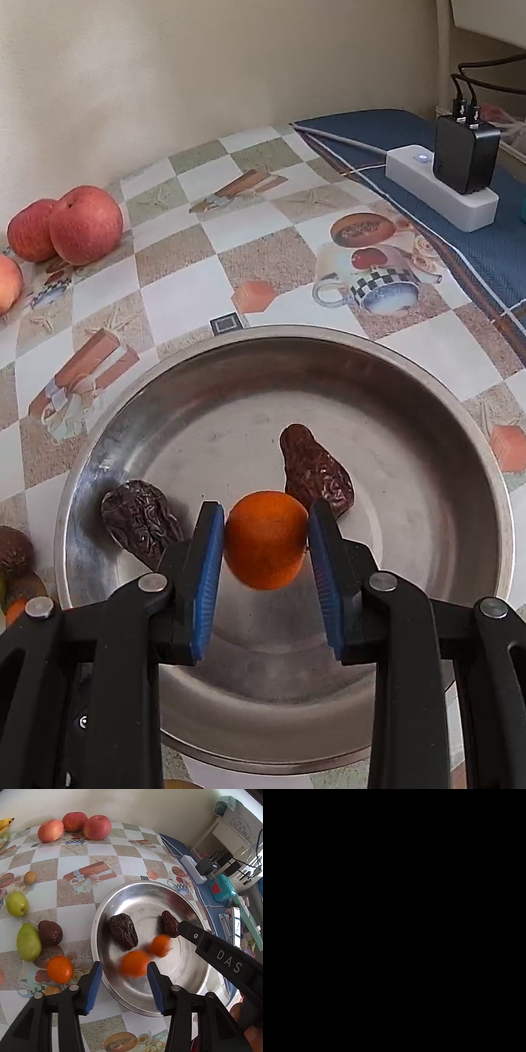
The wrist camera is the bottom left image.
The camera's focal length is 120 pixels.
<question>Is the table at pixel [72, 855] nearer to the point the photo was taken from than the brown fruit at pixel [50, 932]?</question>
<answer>Nope.</answer>
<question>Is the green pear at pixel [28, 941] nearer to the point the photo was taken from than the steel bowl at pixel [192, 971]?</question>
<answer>Yep.</answer>
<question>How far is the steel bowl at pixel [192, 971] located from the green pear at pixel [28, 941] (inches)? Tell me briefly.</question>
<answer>The steel bowl at pixel [192, 971] and the green pear at pixel [28, 941] are 11 inches apart.</answer>
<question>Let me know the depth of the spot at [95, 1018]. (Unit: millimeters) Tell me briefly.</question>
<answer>From the viewpoint of this photo, the spot at [95, 1018] is 128 millimeters away.</answer>
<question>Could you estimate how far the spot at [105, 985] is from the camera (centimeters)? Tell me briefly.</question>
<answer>Relative to the camera, the spot at [105, 985] sits at a depth of 13 centimeters.</answer>
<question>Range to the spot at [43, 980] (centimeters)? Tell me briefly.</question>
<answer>Measured from the camera, the spot at [43, 980] is 12 centimeters away.</answer>
